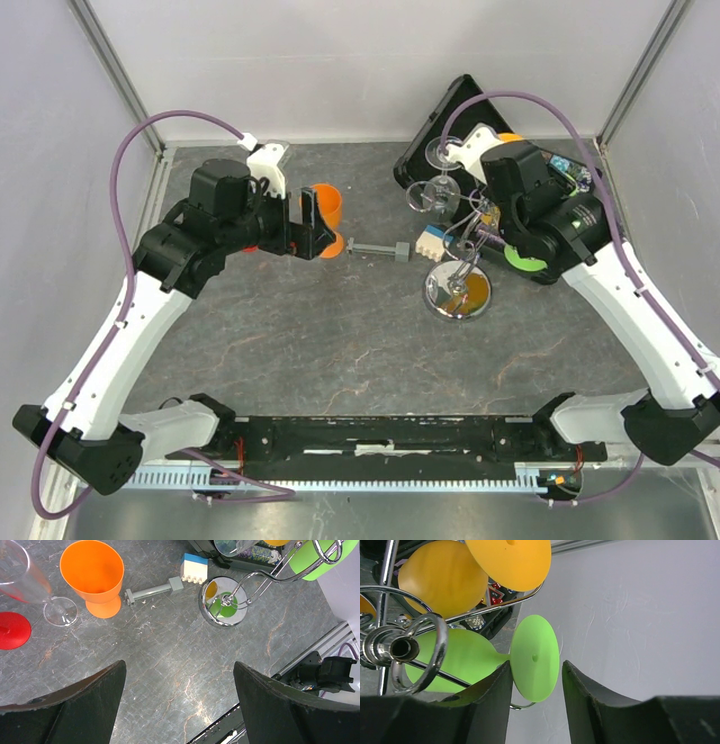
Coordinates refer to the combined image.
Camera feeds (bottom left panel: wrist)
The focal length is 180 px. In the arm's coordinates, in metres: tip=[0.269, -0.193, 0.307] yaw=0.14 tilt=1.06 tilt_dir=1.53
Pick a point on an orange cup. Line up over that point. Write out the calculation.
Orange cup: pixel (93, 574)
Going straight down, the gripper lands at: (144, 669)
Error right in the image: about -0.104 m
Error up in the image: about 0.165 m
Image right, in the arm's axes = (cos(yaw), sin(yaw)) = (cos(0.14), sin(0.14)) = (0.990, 0.140)
Image up, in the arm's axes = (-sin(yaw), cos(yaw)) = (-0.140, 0.990)
Move = error right * image right + error up * image up = -0.104 * (0.990, 0.140) + 0.165 * (-0.140, 0.990) = (-0.126, 0.149) m
Goal = tip + move = (0.269, -0.193) + (-0.126, 0.149) = (0.143, -0.044) m
Distance to move = sqrt((-0.126)^2 + 0.149^2) = 0.195 m
Lined up before the move (within 0.02 m)? 0.195 >= 0.02, so no
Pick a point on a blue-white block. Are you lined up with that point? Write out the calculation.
Blue-white block: pixel (195, 568)
Going straight down, the gripper lands at: (144, 669)
Error right in the image: about 0.116 m
Error up in the image: about 0.251 m
Image right, in the arm's axes = (cos(yaw), sin(yaw)) = (cos(0.14), sin(0.14)) = (0.990, 0.140)
Image up, in the arm's axes = (-sin(yaw), cos(yaw)) = (-0.140, 0.990)
Move = error right * image right + error up * image up = 0.116 * (0.990, 0.140) + 0.251 * (-0.140, 0.990) = (0.080, 0.265) m
Goal = tip + move = (0.269, -0.193) + (0.080, 0.265) = (0.349, 0.072) m
Distance to move = sqrt(0.080^2 + 0.265^2) = 0.277 m
Lined up (within 0.02 m)? 0.277 >= 0.02, so no
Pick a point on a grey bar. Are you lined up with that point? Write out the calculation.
Grey bar: pixel (148, 591)
Going straight down, the gripper lands at: (144, 669)
Error right in the image: about 0.003 m
Error up in the image: about 0.178 m
Image right, in the arm's axes = (cos(yaw), sin(yaw)) = (cos(0.14), sin(0.14)) = (0.990, 0.140)
Image up, in the arm's axes = (-sin(yaw), cos(yaw)) = (-0.140, 0.990)
Move = error right * image right + error up * image up = 0.003 * (0.990, 0.140) + 0.178 * (-0.140, 0.990) = (-0.022, 0.177) m
Goal = tip + move = (0.269, -0.193) + (-0.022, 0.177) = (0.247, -0.016) m
Distance to move = sqrt((-0.022)^2 + 0.177^2) = 0.178 m
Lined up (within 0.02 m)? 0.178 >= 0.02, so no
